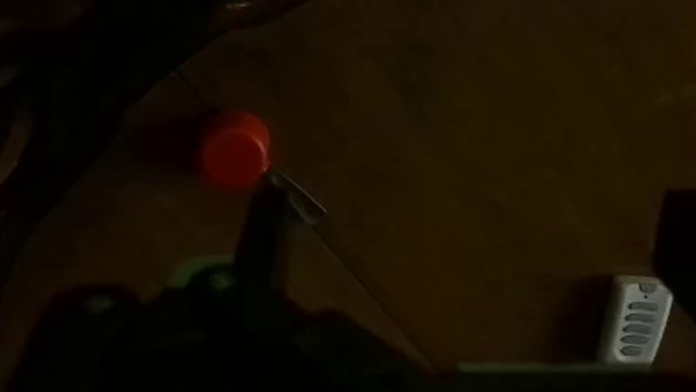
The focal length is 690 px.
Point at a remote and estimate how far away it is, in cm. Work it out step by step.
Pixel: (640, 302)
Opposite edges: (607, 315), (664, 328)
Apparent span = sqrt((664 - 607)^2 + (328 - 315)^2) = 58 px
Physical span: about 5.1 cm
Depth = focal length * physical span / apparent span = 690 * 5.1 / 58 = 60.7 cm
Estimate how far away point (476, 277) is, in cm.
60.2
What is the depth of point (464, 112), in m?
0.548
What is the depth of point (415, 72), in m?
0.537
